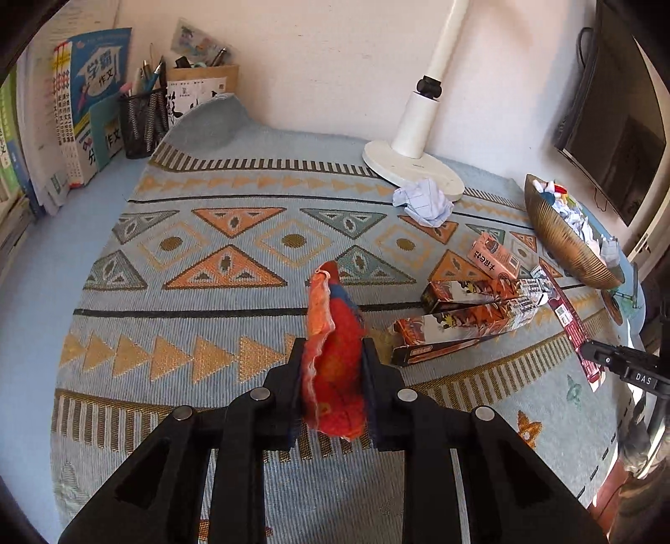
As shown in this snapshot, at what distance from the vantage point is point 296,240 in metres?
0.202

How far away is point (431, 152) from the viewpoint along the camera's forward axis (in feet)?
1.403

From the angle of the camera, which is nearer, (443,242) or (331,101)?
(443,242)

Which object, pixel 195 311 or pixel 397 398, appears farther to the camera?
pixel 195 311

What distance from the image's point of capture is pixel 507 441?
0.047 meters

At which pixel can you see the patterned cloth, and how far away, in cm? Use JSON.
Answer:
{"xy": [189, 293], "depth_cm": 15.0}

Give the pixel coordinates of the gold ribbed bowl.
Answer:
(561,243)

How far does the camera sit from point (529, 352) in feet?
0.570

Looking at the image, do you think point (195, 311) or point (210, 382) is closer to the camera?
point (210, 382)

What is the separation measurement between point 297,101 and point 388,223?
25.7cm

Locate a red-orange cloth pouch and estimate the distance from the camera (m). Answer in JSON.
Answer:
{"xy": [335, 360], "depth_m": 0.095}

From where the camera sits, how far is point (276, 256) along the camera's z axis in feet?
0.613

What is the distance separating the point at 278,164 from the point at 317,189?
69 mm

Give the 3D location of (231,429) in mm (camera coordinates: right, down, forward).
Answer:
(-27, 41, 57)

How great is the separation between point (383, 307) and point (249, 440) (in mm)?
136

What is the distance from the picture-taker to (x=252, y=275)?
6.73 inches

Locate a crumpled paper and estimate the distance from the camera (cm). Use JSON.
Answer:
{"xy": [423, 201], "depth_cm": 24.2}

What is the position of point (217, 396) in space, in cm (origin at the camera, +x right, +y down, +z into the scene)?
(-6.0, 6.1, 11.5)

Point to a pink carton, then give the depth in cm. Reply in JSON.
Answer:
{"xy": [494, 255], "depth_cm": 21.8}

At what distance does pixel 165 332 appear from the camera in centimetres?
12.9

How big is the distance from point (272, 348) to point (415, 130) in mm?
345

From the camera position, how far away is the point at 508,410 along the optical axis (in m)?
0.136
